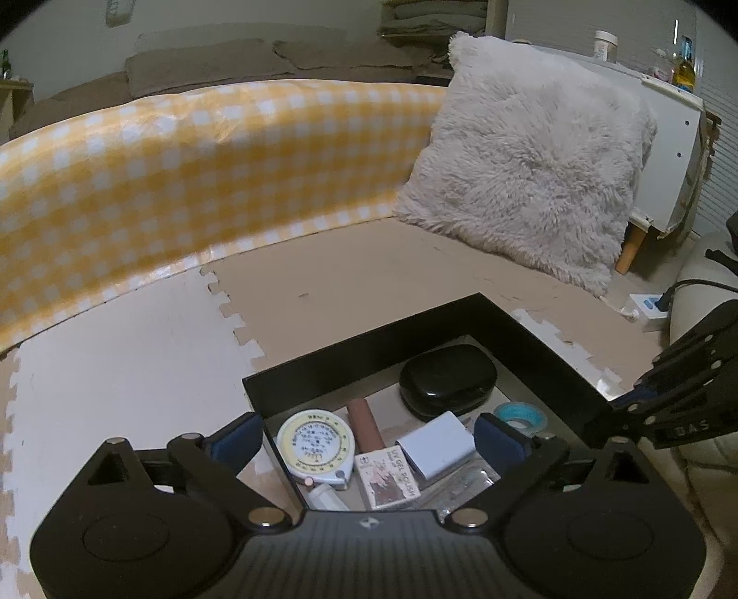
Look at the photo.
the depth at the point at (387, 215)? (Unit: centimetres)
54.9 centimetres
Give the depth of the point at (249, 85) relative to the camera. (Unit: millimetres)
308 millimetres
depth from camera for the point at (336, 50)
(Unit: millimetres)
1341 millimetres
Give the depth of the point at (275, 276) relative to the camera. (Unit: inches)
15.7 inches
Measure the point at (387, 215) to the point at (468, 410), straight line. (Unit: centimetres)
38.9 centimetres
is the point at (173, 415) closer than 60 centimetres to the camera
yes
